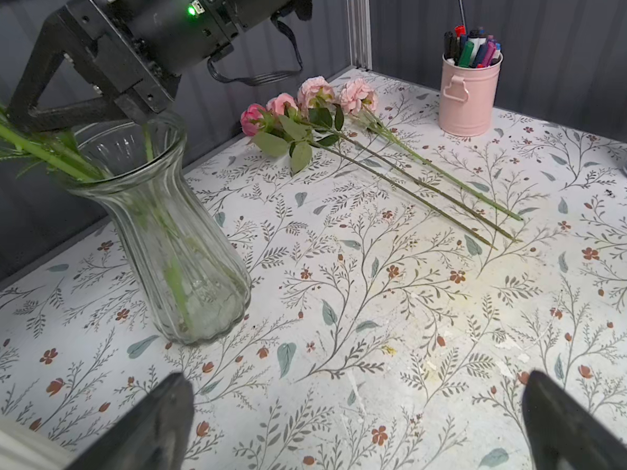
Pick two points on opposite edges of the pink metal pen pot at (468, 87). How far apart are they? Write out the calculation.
True size: about 10.9 cm
Edges: (463, 136), (471, 68)
Size in the image = sqrt((471 - 463)^2 + (136 - 68)^2) = 68 px
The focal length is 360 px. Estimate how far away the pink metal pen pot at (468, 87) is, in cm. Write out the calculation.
Depth = focal length * true size / size in the image = 360 * 10.9 / 68 = 57.7 cm
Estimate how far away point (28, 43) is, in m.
0.425
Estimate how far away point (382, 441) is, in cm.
30.4
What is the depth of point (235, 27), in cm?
22.6
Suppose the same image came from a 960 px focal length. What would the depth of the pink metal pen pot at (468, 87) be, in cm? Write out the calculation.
Depth = focal length * true size / size in the image = 960 * 10.9 / 68 = 153.9 cm
